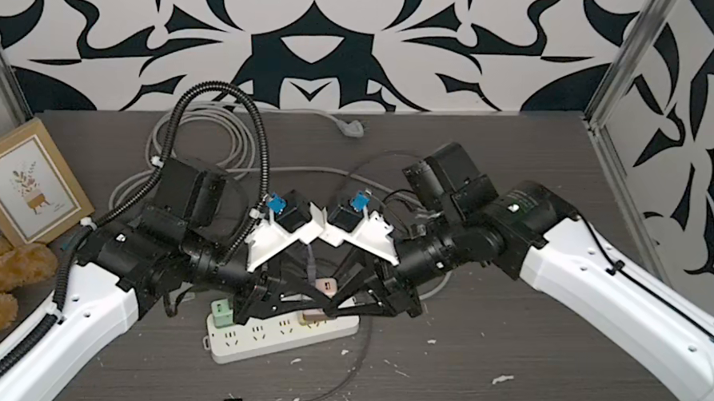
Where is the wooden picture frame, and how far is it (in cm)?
(22, 180), 98.6 cm
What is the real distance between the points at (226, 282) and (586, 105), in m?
0.980
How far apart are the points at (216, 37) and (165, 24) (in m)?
0.094
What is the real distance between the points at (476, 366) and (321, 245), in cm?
43.5
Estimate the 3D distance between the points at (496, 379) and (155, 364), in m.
0.504
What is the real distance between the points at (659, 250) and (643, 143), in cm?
19.8
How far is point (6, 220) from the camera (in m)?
0.975
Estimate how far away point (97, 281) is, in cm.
51.9
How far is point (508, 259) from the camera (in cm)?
54.4
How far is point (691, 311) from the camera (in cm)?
46.9
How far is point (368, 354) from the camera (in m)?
0.917
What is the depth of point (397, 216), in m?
0.649
